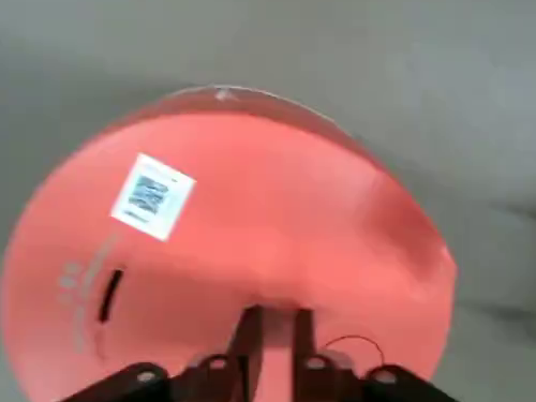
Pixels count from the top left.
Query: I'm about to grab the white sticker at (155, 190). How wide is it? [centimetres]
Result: 2.2 centimetres
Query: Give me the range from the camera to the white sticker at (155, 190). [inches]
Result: 5.7 inches
